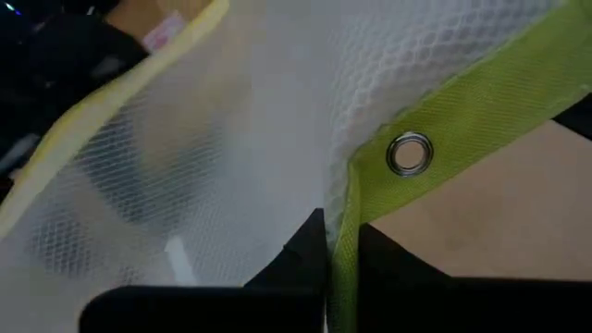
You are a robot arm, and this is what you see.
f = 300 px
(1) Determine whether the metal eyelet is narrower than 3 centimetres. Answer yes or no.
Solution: yes
